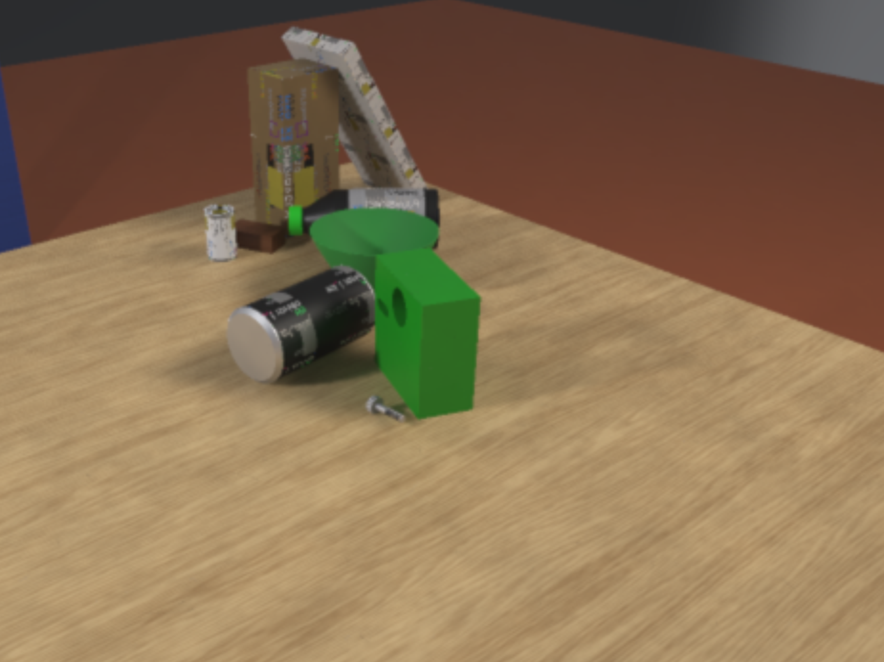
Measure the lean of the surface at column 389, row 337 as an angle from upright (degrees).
0

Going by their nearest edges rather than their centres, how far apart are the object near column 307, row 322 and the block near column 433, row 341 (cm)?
1.7

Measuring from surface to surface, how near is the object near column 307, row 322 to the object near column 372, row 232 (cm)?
2.9

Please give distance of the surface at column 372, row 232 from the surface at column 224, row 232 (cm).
15.1

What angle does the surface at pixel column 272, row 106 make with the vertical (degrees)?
0

